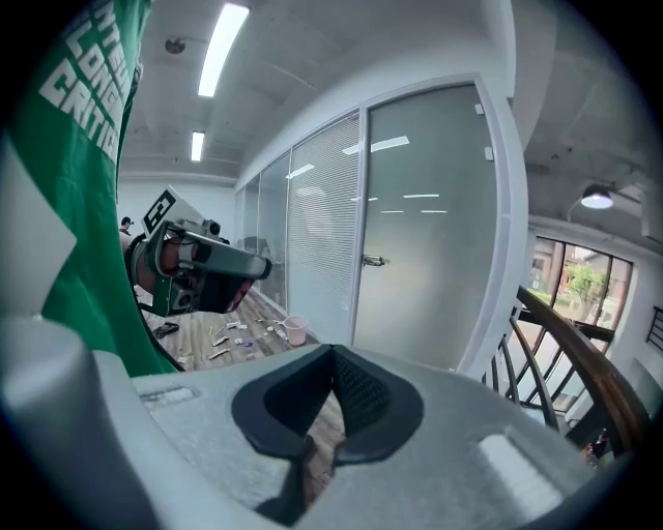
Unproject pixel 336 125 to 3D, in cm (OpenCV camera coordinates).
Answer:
(3.1, -138.4, 123.9)

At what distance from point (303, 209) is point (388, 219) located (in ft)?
3.314

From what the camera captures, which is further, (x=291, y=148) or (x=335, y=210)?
(x=291, y=148)

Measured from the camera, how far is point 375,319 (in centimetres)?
119.5

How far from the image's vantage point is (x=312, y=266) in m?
1.657

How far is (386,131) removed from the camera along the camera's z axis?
3.089ft

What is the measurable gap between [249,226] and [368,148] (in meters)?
2.895

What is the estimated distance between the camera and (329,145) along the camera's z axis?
1.318 metres

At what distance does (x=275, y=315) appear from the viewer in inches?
85.53

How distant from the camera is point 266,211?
2.384 meters

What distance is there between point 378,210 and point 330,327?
119.3cm

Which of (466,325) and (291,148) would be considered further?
(291,148)

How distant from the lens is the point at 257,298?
8.954ft

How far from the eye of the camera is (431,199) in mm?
832

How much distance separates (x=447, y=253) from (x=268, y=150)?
3035 millimetres

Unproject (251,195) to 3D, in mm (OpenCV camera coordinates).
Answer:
(-1729, -1498, 2927)

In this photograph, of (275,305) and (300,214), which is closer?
(300,214)

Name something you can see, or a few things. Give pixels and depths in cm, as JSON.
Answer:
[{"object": "door", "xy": [425, 227], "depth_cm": 88.3}]
